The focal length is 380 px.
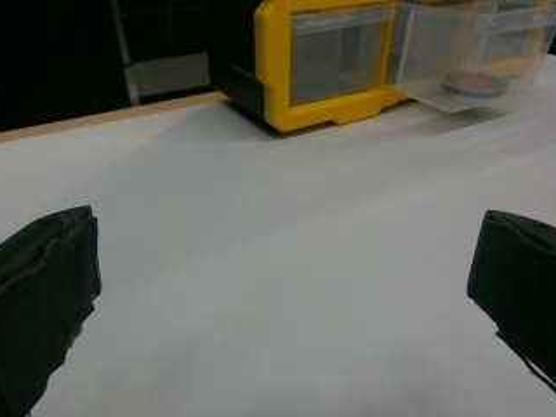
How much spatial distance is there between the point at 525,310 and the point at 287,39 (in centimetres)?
28.5

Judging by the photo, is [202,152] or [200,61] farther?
[200,61]

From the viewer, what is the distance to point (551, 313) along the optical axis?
0.243 ft

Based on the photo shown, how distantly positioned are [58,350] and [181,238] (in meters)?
0.166

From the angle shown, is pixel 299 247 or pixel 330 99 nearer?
pixel 299 247

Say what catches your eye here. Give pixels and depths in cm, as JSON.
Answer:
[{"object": "pulled-out drawer", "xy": [469, 52], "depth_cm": 32.1}]

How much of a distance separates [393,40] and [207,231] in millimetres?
274

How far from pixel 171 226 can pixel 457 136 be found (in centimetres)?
27.9

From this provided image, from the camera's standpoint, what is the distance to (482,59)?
1.084ft

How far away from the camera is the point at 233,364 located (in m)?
0.166

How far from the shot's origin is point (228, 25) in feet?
1.195

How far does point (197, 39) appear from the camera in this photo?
1673mm

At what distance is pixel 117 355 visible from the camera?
0.549 feet

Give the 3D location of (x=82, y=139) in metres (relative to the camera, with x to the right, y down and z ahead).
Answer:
(-0.196, -0.069, 0.363)

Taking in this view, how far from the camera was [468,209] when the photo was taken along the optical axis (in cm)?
26.7

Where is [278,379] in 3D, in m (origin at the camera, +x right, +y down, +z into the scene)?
(0.000, 0.073, 0.161)

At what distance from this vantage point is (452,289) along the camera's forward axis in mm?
205

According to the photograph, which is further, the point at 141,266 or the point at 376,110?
the point at 376,110
